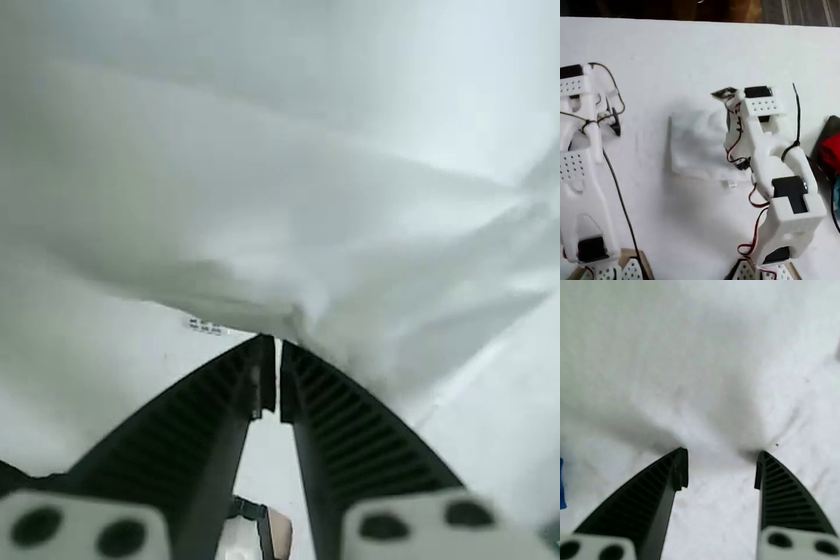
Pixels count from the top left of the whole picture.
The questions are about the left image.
Q1. How much distance separates the camera from the white shirt located at (265, 199)? (Unit: cm)
A1. 13.8

Q2. Out of the spot at pixel (93, 338) and the spot at pixel (130, 65), which is closer in?
A2. spot at pixel (130, 65)

Q3. Please compute the straight-line distance between the spot at pixel (93, 338) and the white shirt located at (265, 199). (Unit: cm)
A3. 8.8

Q4. How far does the camera sit from the spot at pixel (80, 514)? (Unit: cm)
A4. 7.4

Q5. Depth reading at the spot at pixel (360, 225)? (Unit: cm)
A5. 13.8

Q6. Estimate the real-world distance between the spot at pixel (56, 89) and the spot at pixel (130, 65). (Unit: cm)
A6. 2.1

Q7. quick check: the spot at pixel (48, 527) or the spot at pixel (56, 89) closer to cam?
A7. spot at pixel (48, 527)

Q8. How far off is the spot at pixel (346, 142) from whoever took this picture? (Unit: cm)
A8. 12.4

